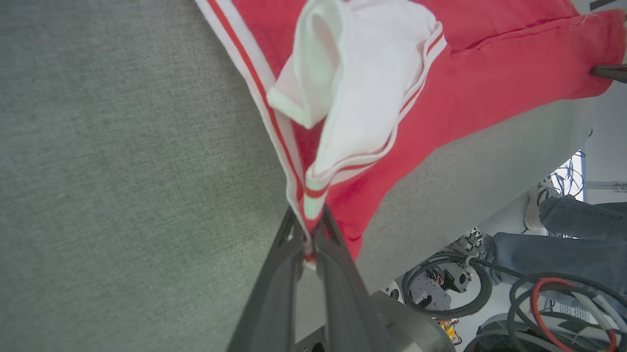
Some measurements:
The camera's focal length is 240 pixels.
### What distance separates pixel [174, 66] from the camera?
117 mm

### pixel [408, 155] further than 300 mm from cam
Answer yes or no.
no

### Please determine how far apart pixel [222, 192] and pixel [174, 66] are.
68 mm

